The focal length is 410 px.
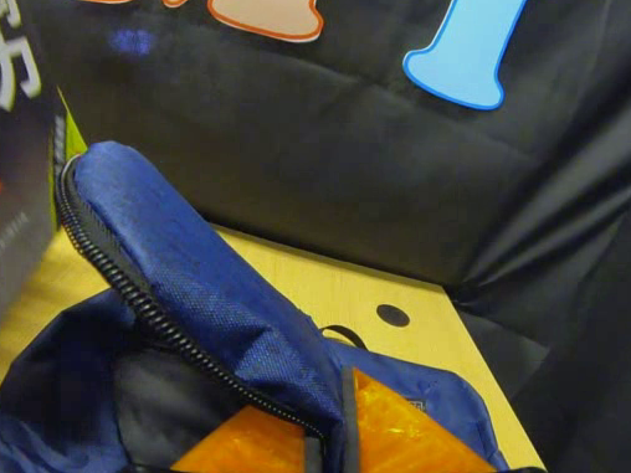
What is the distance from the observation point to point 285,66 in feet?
1.49

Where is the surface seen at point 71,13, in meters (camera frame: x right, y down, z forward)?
(-0.342, -0.330, 0.382)

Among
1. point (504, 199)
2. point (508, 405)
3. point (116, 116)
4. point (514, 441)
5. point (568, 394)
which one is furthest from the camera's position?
point (568, 394)

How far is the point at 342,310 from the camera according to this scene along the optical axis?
50.9 centimetres

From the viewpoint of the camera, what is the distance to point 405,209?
1.859ft

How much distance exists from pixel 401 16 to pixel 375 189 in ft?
0.89

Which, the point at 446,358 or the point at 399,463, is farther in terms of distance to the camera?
the point at 446,358

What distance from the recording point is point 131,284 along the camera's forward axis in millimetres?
97

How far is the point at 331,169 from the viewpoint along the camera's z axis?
532 millimetres

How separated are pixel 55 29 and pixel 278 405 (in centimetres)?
59.2

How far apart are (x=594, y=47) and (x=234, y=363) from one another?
666 mm

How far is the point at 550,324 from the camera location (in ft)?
2.28

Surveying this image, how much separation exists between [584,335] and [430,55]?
0.67 metres

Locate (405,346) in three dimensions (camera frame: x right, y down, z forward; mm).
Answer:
(113, 163, 484)

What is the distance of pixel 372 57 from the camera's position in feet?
1.48

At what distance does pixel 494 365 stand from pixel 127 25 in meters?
0.90

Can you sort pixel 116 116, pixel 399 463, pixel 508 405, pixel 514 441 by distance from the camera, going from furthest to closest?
pixel 116 116, pixel 508 405, pixel 514 441, pixel 399 463

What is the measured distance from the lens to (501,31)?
1.403ft

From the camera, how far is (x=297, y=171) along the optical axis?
0.53 metres

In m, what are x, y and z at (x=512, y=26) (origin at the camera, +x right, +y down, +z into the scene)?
(0.267, -0.321, 0.423)

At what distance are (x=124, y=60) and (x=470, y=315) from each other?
0.72 metres

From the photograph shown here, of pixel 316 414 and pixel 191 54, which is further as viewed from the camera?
pixel 191 54

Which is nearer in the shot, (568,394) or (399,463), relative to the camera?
(399,463)
